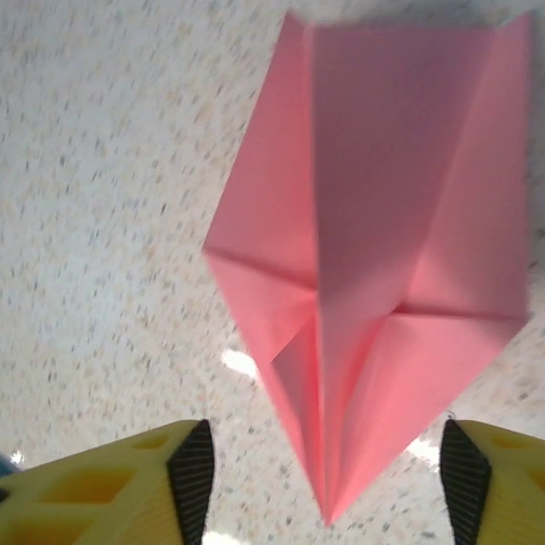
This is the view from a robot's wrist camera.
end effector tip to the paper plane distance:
82 millimeters.
